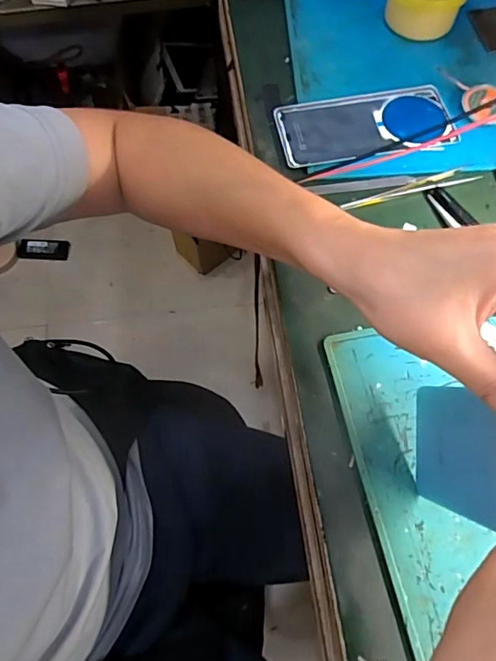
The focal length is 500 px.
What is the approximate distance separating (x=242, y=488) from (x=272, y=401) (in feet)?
1.85

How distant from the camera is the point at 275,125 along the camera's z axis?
1.544ft

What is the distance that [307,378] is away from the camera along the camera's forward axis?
377mm

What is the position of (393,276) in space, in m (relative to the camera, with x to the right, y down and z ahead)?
(0.069, -0.026, 0.236)

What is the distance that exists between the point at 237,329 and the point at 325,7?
0.77 m

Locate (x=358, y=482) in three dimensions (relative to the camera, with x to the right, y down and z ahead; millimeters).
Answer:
(76, 105, 344)

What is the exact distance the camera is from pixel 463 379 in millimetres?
229

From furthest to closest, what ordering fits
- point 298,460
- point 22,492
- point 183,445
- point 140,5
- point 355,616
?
1. point 140,5
2. point 183,445
3. point 298,460
4. point 22,492
5. point 355,616

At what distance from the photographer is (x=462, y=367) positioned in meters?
0.23

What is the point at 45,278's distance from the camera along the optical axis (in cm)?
128.3

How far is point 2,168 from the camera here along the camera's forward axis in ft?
0.97

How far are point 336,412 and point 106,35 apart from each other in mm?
1451

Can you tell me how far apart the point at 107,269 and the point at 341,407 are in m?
1.05

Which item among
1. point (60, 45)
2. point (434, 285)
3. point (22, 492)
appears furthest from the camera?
point (60, 45)

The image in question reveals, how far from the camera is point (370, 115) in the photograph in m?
0.48

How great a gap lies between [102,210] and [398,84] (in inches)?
12.42

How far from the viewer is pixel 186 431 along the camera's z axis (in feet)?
1.99

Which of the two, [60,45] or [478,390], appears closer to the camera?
[478,390]

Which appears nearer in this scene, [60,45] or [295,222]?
[295,222]

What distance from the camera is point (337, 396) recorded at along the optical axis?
36.6 centimetres

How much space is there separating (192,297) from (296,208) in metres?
1.00

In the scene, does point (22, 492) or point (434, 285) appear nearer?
point (434, 285)

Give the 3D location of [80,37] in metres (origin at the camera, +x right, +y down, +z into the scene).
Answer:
(-0.476, -0.834, 1.415)
